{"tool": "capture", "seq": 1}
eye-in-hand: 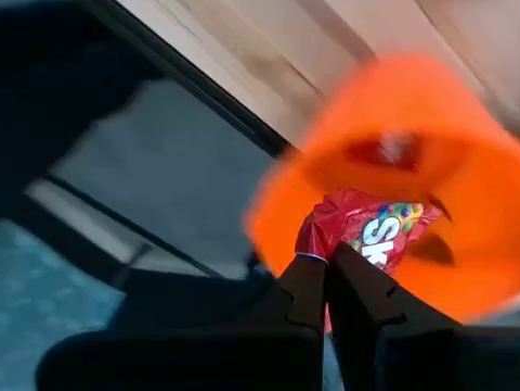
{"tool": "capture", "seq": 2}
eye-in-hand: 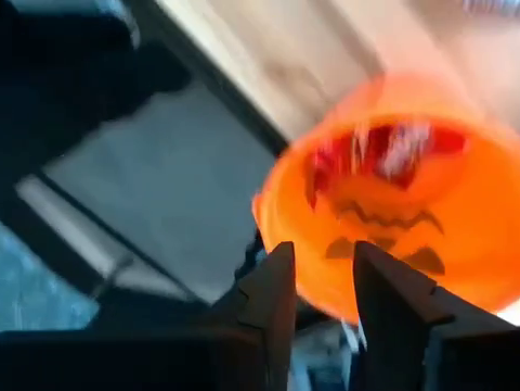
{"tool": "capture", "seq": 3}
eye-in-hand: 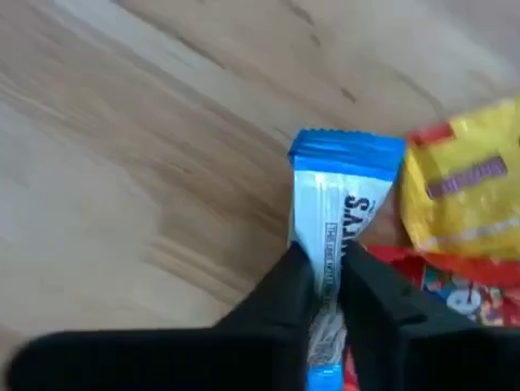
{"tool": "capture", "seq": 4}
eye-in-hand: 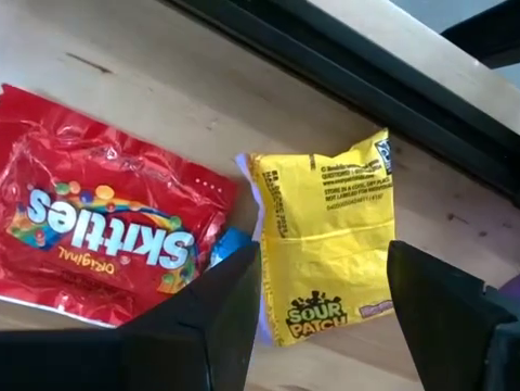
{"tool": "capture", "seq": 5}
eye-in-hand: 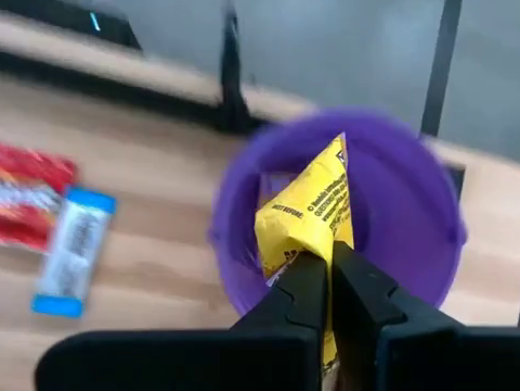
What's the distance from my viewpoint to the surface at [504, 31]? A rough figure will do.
The camera is 1300mm from the surface at [504, 31].
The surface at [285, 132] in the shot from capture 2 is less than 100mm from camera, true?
no
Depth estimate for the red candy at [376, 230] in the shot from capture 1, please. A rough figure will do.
Its depth is about 119mm.
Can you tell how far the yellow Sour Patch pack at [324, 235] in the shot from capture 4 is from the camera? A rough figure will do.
Roughly 125mm.
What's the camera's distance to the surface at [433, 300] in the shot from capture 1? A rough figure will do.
It's about 199mm away.
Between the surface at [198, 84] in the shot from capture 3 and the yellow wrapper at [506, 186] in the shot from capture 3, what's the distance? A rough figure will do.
It comes to 105mm.
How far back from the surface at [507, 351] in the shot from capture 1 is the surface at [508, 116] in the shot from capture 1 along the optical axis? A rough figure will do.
About 191mm.
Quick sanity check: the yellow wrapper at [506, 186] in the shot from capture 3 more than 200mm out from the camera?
no
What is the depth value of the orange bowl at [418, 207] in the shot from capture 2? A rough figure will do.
Roughly 260mm from the viewpoint.
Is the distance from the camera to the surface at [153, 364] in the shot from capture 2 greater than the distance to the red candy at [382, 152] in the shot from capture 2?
no
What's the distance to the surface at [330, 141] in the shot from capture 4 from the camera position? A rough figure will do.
It's roughly 141mm from the lens.
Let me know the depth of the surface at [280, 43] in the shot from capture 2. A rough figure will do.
The surface at [280, 43] in the shot from capture 2 sits about 250mm away.
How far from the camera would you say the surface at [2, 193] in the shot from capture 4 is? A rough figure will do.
129mm or so.
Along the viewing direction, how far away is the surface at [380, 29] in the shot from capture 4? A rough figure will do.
Maybe 126mm.
